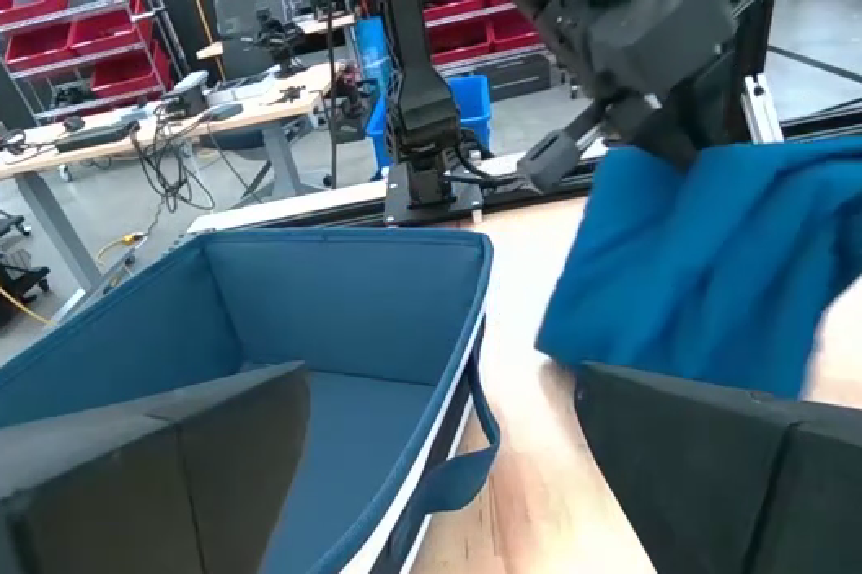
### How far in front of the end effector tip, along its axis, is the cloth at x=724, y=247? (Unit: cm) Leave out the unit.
19

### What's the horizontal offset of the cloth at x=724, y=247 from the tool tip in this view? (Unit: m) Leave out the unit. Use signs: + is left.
-0.17

